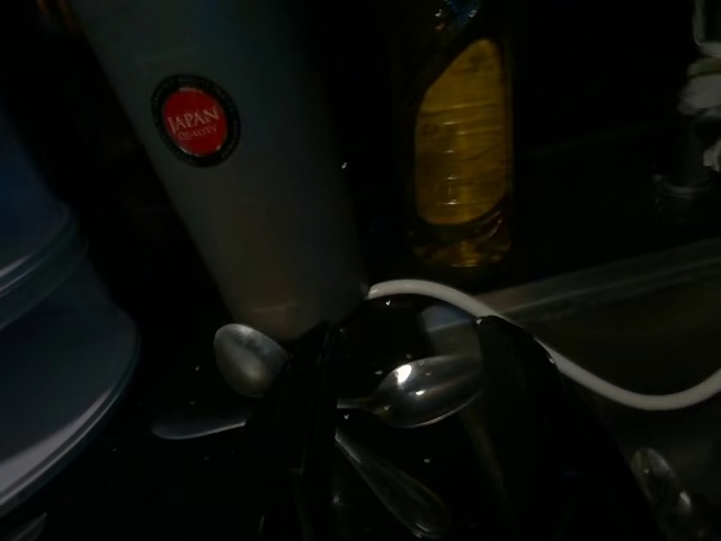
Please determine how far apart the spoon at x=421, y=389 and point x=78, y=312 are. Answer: 28.7 cm
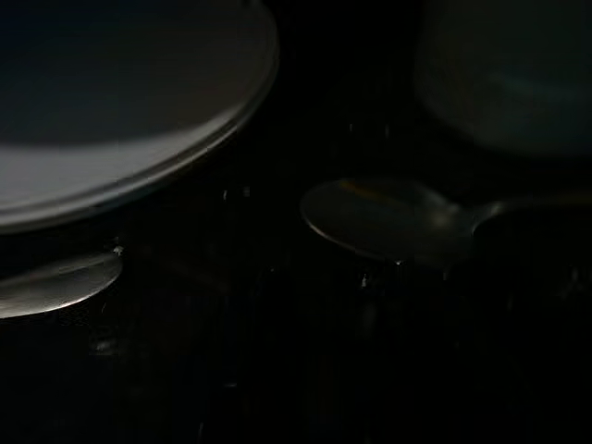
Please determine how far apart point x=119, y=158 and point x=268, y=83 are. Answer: 7.6 cm
